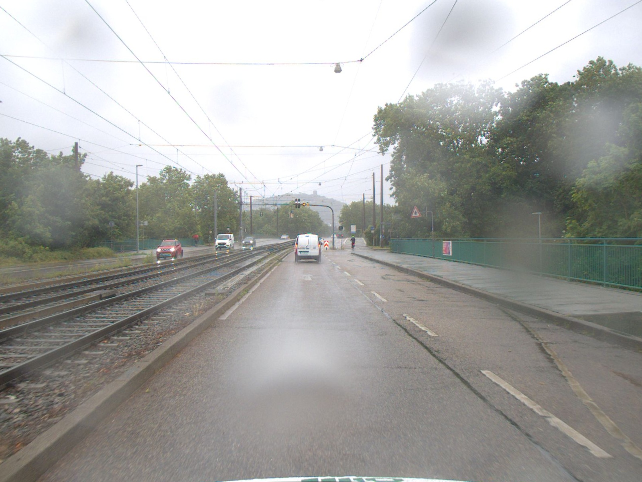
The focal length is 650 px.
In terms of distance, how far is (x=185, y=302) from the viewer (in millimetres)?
16073

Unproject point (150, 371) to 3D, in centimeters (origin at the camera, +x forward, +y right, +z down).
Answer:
(706, -185, 136)

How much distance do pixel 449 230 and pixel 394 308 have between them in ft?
129

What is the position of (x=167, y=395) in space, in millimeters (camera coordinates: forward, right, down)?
(6450, -1529, 1463)

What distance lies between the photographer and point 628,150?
20.0 m

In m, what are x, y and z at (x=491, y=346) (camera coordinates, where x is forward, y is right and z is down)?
(9.71, 2.56, 1.49)

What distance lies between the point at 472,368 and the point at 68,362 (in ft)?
16.5

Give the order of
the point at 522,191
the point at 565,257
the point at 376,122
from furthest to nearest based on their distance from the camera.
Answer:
1. the point at 376,122
2. the point at 522,191
3. the point at 565,257

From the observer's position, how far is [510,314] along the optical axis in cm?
1419

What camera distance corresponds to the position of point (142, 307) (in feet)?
50.3

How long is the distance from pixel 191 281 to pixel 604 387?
19300 mm

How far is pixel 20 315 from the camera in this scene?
1223 cm

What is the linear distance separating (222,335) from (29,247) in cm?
3326

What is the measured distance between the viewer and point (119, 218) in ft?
233

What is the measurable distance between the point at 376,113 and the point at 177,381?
2518 inches

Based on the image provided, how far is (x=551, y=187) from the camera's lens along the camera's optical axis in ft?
200

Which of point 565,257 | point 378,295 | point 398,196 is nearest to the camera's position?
point 378,295

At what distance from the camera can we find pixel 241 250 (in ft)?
231

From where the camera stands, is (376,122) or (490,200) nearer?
(490,200)

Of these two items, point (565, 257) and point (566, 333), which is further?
point (565, 257)

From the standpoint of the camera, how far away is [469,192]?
2583 inches

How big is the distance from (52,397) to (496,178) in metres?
57.9

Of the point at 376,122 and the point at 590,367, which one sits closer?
the point at 590,367
